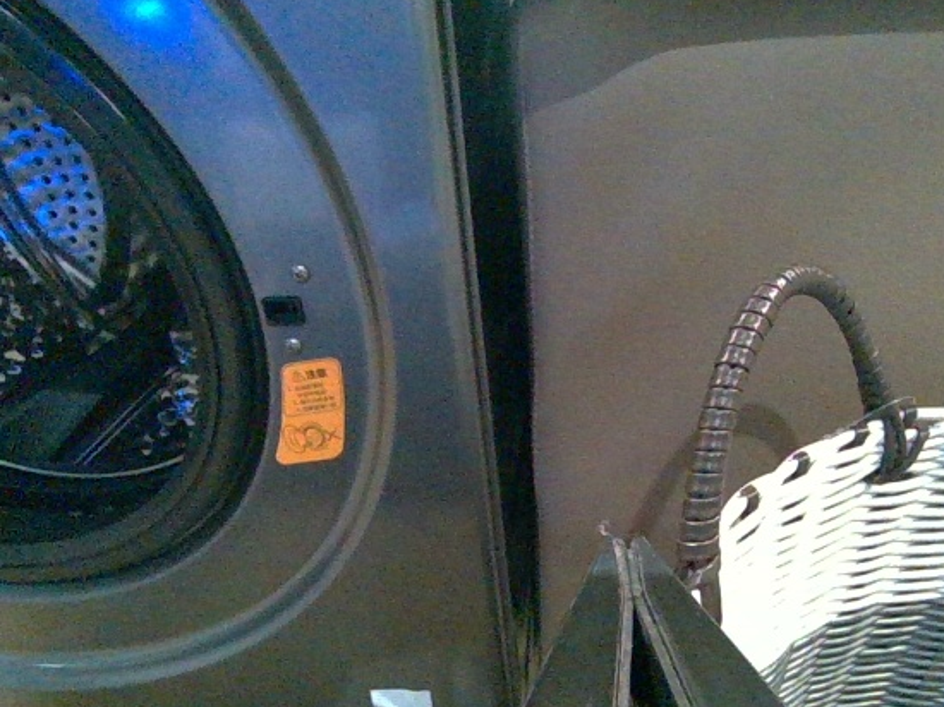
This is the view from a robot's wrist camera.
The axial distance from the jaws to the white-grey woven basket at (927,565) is 18.6 cm.
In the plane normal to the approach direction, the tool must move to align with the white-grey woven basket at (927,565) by 18.7 cm to the right and 18.0 cm down.
